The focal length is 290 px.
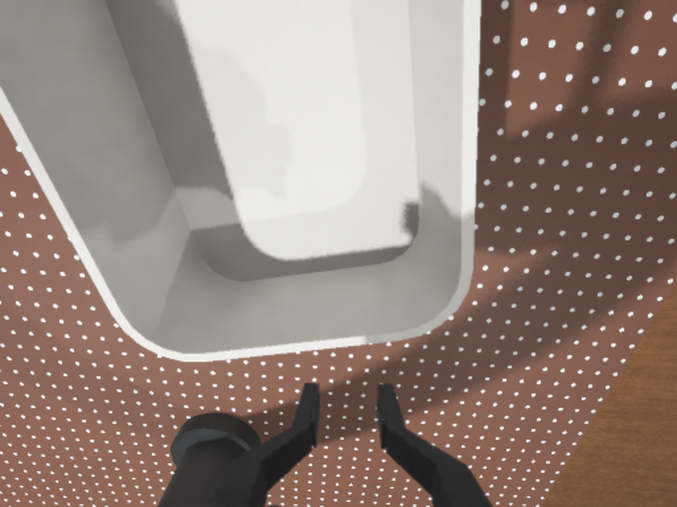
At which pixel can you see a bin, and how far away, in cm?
(254,163), 19.5 cm

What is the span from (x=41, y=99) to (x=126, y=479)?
1.403ft

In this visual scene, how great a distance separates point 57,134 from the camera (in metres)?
0.13

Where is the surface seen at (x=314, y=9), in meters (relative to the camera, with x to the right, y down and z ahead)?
(-0.014, -0.138, 0.162)

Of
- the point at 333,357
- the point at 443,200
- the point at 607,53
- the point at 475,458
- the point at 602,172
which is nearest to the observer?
the point at 443,200

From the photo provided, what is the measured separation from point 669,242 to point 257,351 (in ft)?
0.99

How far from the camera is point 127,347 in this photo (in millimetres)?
266

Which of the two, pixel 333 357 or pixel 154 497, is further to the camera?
pixel 154 497

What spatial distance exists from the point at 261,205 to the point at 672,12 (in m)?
0.27

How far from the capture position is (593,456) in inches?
51.04

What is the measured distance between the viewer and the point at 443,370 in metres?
0.27

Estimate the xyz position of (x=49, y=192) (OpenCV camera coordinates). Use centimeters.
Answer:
(-12.3, -2.6, 12.2)

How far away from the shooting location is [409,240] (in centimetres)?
21.5

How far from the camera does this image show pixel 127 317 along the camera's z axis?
14.8 cm

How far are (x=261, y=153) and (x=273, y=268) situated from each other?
86 mm

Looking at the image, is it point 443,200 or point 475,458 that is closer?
point 443,200

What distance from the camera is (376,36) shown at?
6.54 inches

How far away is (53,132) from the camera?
0.12 meters
